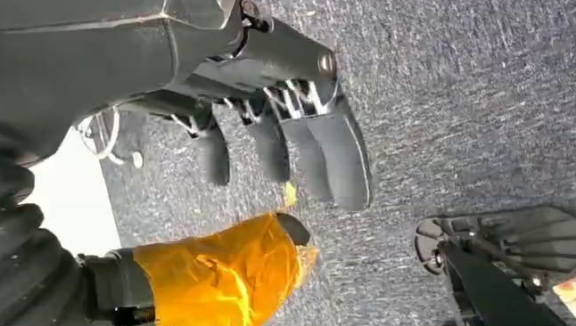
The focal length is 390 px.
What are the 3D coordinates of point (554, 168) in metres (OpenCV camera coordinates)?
(0.360, 0.008, 0.497)

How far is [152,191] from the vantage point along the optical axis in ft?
3.676

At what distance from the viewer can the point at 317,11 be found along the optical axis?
703 mm

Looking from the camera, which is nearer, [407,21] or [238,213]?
[407,21]

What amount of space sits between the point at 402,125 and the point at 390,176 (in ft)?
0.299

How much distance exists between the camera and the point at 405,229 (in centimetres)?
64.7

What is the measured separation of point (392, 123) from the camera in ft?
2.092

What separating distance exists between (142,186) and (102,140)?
20.8cm

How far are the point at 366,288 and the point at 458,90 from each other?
39.2cm

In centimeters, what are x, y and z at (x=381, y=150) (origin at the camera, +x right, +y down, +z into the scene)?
(16.1, -2.2, 65.6)

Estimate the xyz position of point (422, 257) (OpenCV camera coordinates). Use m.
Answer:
(0.224, 0.159, 0.625)

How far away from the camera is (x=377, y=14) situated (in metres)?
0.632

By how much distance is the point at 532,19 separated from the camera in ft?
1.624

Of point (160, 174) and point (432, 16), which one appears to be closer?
point (432, 16)

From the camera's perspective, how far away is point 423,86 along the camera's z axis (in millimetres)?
598

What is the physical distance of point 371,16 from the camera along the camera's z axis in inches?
25.18

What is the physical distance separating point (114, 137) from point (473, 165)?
92.2cm

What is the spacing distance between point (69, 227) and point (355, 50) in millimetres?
1049

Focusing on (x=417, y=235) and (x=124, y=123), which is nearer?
(x=417, y=235)

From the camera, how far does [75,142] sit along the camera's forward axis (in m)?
1.271

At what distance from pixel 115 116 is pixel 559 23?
1.040 meters
